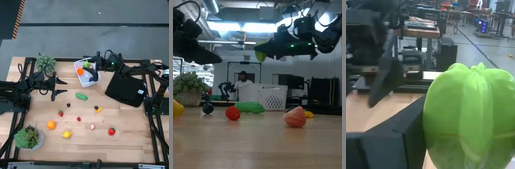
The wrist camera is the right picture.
> What is the current distance between the fingertips and the light-green ribbed fruit at [473, 113], in metres?
0.036 m
